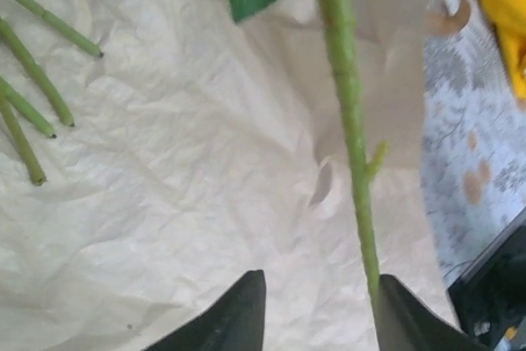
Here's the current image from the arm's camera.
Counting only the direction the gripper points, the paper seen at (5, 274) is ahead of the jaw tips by 1.2 in.
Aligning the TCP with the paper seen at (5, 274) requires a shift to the left.
